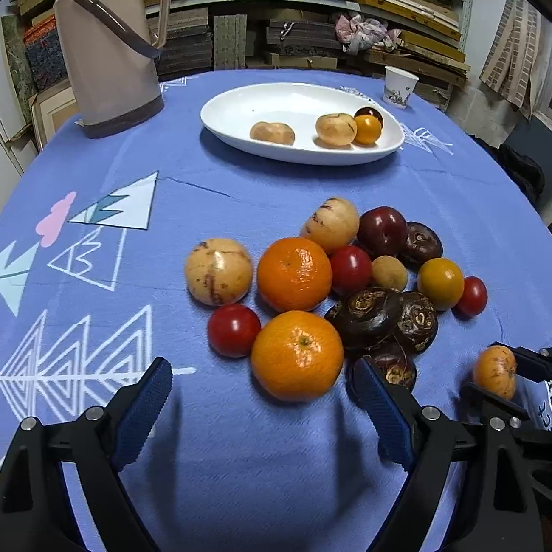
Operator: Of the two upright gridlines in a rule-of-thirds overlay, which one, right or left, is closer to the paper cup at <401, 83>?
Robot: right
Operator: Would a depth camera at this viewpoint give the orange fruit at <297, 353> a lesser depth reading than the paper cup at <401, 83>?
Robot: yes
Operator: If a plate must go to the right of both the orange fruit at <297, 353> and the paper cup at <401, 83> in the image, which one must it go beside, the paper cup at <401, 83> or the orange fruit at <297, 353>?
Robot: the paper cup
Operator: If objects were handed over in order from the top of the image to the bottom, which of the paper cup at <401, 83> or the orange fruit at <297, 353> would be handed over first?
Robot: the paper cup
